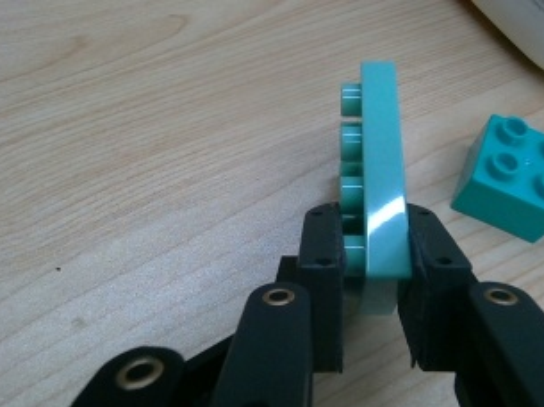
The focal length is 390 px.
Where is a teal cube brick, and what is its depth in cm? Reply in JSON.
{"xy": [516, 177], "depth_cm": 12.3}
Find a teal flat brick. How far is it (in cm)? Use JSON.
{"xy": [382, 188], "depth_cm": 8.4}
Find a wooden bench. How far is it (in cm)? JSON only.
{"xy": [129, 134], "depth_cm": 13.8}
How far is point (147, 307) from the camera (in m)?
0.111
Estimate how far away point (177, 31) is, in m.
0.166
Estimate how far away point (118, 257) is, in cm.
11.7
